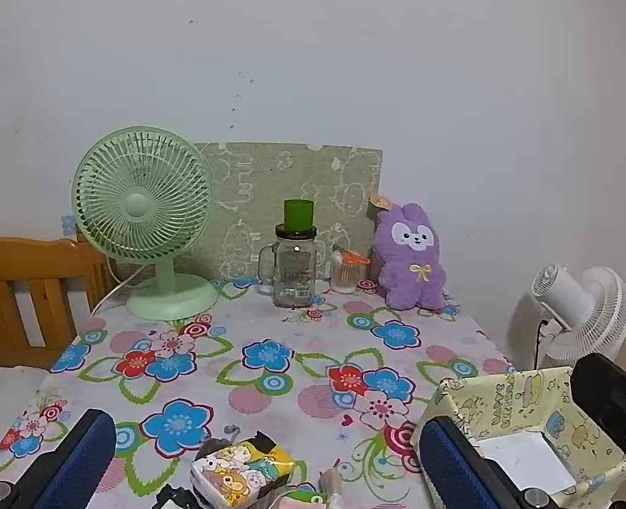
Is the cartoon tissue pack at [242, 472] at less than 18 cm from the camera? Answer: No.
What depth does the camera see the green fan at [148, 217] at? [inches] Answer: 19 in from the camera.
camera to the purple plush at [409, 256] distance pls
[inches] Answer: Approximately 27 in.
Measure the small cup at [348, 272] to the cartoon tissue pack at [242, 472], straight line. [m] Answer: Roughly 0.51 m in a straight line.
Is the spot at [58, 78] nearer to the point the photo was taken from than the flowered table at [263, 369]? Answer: No.
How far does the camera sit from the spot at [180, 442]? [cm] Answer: The depth is 34 cm.
